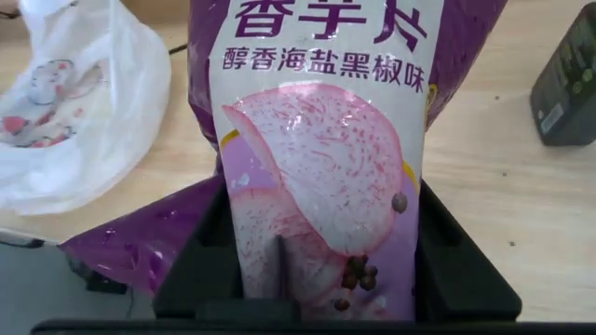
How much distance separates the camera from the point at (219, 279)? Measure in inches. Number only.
2.8
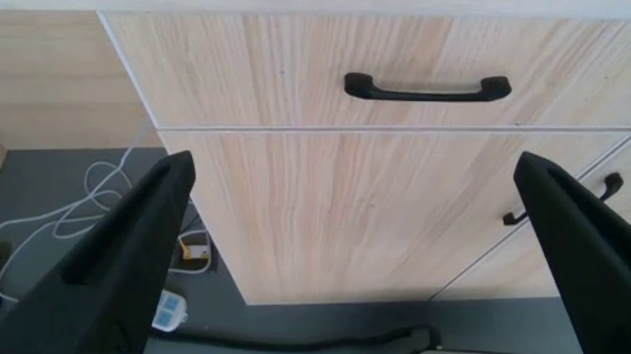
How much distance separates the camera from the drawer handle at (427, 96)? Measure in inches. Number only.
14.2
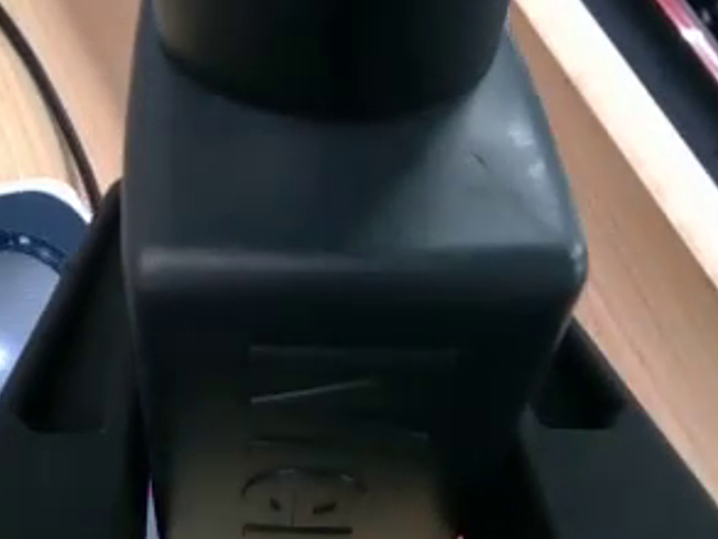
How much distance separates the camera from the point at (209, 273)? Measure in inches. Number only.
2.4
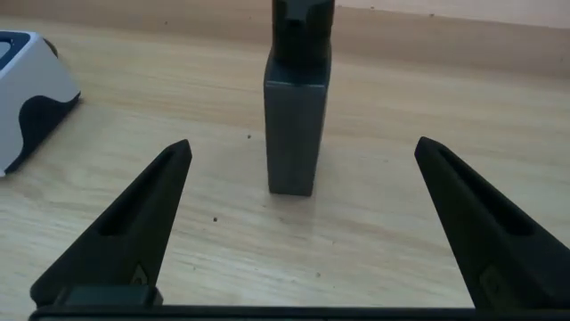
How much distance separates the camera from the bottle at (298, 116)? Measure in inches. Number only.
6.5
